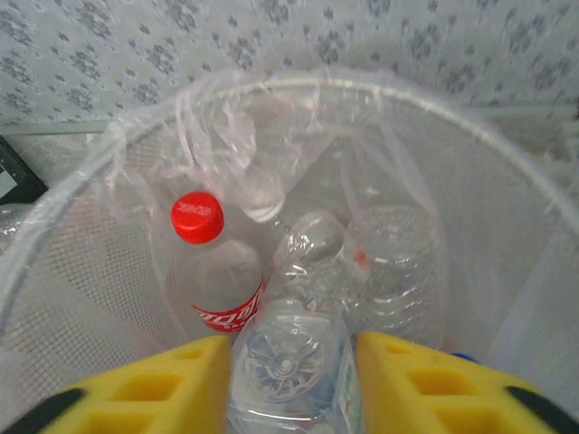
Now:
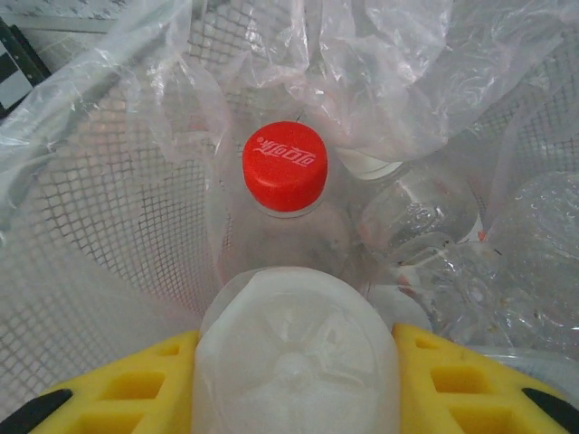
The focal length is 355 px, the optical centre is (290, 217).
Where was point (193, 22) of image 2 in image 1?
[128, 150]
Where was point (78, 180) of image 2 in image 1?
[68, 239]
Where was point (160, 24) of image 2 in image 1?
[110, 154]
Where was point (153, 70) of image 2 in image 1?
[108, 176]
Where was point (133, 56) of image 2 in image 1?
[96, 172]
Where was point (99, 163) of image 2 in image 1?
[80, 229]
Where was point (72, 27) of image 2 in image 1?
[49, 131]
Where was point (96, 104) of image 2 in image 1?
[77, 197]
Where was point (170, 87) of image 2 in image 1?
[118, 184]
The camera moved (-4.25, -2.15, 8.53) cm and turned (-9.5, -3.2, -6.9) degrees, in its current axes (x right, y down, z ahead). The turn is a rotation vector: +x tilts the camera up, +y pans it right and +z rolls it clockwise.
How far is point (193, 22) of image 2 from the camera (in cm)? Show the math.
Match in image 1: (128, 150)
Lens distortion: small
Without the rotation = (128, 150) rotated by (9.5, 3.2, 6.9) degrees = (157, 70)
Disparity in y = 70 − 22 = 48 px
Pixels from centre = 70 − 217 = -147 px
Depth = (focal length × move down − pixels from centre × move ahead) / disparity = (355 × (-2.15) − (-147) × 8.53) / 48 = (-763.25 − (-1253.91)) / 48 = 490.66 / 48 = 10.2 cm
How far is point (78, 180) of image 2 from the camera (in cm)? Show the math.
Match in image 1: (68, 239)
Lens distortion: small
Without the rotation = (68, 239) rotated by (9.5, 3.2, 6.9) degrees = (95, 155)
Disparity in y = 155 − 180 = -25 px
Pixels from centre = 155 − 217 = -62 px
Depth = (focal length × move down − pixels from centre × move ahead) / disparity = (355 × (-2.15) − (-62) × 8.53) / (-25) = (-763.25 − (-528.86)) / (-25) = -234.39 / (-25) = 9.4 cm
